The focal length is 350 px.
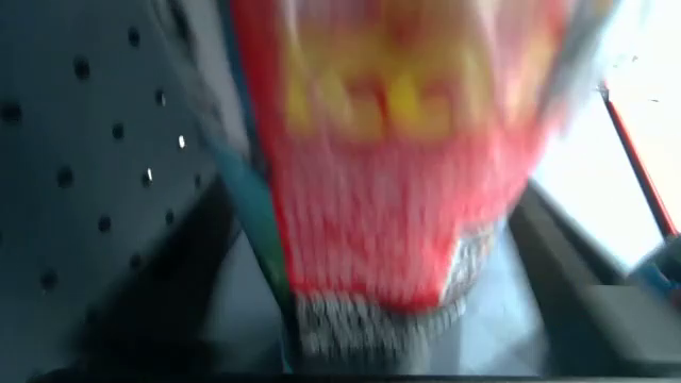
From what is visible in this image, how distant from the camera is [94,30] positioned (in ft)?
0.359

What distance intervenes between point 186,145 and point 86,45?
0.061 m

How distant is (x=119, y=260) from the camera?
131 mm

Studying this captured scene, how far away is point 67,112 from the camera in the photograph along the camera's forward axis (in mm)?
104

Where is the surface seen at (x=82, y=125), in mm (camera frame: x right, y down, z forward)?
(-82, -23, 110)

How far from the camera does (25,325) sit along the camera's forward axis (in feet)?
0.332

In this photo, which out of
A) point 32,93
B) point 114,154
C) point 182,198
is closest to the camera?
point 32,93

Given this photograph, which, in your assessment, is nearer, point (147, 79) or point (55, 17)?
point (55, 17)

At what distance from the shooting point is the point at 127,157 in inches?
5.10

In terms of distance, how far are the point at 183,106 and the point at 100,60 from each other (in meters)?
0.046

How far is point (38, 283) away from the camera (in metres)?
0.103

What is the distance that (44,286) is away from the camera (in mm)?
105

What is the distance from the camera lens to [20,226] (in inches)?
3.78

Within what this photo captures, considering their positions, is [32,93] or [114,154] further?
[114,154]

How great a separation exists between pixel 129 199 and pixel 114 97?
0.123ft

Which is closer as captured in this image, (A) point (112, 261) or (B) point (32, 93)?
(B) point (32, 93)

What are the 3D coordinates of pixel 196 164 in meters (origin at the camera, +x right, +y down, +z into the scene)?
(-0.072, -0.016, 0.172)

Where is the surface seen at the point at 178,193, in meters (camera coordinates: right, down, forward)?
(-0.075, -0.001, 0.161)

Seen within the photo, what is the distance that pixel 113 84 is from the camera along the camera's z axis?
120 mm

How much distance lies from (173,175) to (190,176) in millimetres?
12

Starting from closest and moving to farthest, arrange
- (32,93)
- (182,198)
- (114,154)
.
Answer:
1. (32,93)
2. (114,154)
3. (182,198)

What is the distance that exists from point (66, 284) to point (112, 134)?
0.052 m

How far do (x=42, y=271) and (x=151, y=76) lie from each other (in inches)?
3.12
